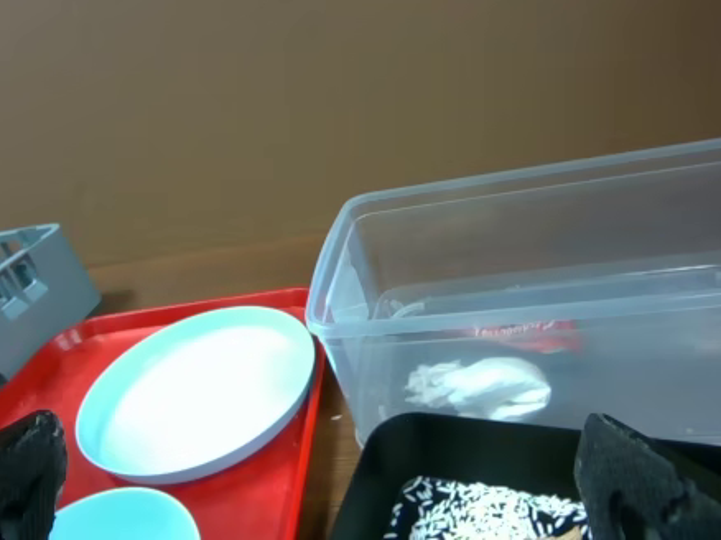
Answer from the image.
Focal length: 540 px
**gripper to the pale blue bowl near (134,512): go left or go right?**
left

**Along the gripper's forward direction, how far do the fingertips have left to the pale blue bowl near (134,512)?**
12.3 cm

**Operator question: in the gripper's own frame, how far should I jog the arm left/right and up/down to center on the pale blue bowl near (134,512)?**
9.9 cm to the left, 17.5 cm down

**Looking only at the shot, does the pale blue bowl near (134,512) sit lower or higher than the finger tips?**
lower

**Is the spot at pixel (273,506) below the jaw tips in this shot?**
yes

